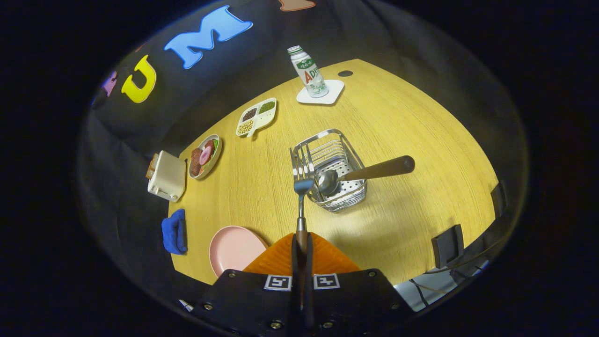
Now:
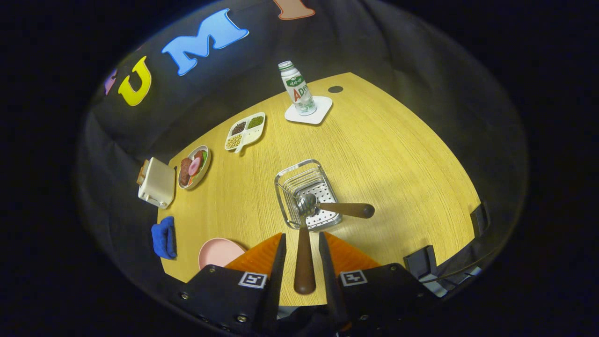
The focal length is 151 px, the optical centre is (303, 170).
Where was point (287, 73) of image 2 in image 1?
[297, 56]
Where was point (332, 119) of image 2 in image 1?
[345, 99]
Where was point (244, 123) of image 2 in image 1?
[255, 109]
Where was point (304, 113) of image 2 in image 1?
[316, 96]
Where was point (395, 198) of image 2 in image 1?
[419, 174]
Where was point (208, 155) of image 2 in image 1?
[219, 142]
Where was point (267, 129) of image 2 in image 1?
[280, 113]
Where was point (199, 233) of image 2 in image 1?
[210, 223]
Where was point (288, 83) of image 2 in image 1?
[298, 65]
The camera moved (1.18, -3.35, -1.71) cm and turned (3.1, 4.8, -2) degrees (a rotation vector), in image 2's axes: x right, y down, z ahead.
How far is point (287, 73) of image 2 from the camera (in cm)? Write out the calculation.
In image 1: (297, 56)
Lens distortion: too large to triangulate
Estimated depth ≈ 30.0 cm
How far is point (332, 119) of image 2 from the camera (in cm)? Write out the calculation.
In image 1: (345, 99)
Lens distortion: too large to triangulate
Estimated depth ≈ 38.1 cm
